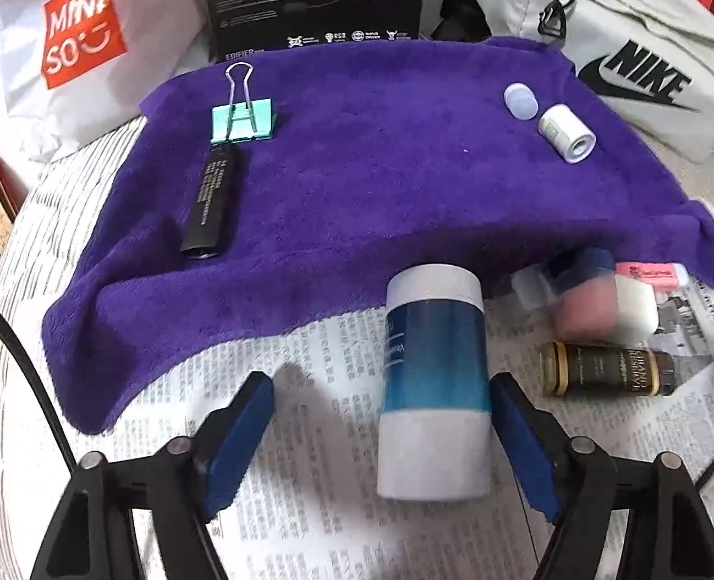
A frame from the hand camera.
the surface at (323, 562) observed depth:
9.0 cm
measured depth of the surface at (280, 75):
21.6 cm
the surface at (113, 191) rearward offset from the surface at (622, 510):
5.3 cm
measured depth of the surface at (221, 48):
25.4 cm
camera range to the surface at (138, 96):
22.4 cm
the surface at (113, 191) ↔ the surface at (280, 75) distance:
15.2 cm
the surface at (331, 178) z distance from camera:
17.5 cm
